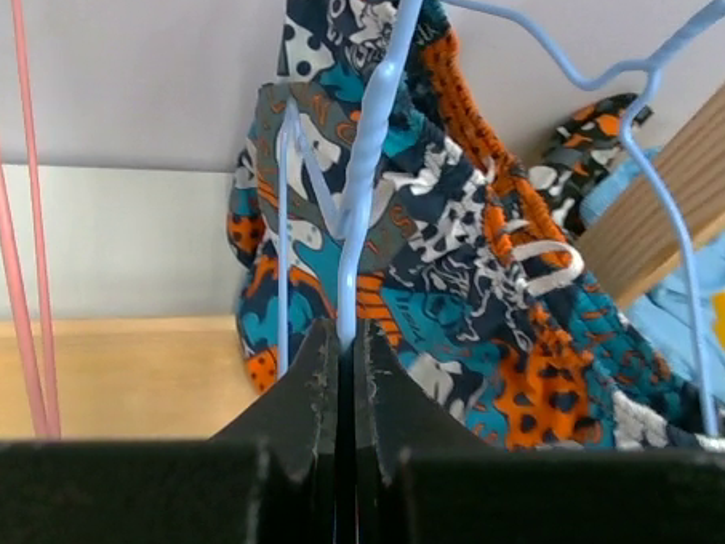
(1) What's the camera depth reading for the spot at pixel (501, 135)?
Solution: roughly 731 millimeters
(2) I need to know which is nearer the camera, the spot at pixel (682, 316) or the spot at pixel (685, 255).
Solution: the spot at pixel (685, 255)
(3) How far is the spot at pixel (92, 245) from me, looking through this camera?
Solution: roughly 664 millimeters
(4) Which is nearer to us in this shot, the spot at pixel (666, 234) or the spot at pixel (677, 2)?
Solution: the spot at pixel (666, 234)
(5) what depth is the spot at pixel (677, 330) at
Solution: roughly 599 millimeters
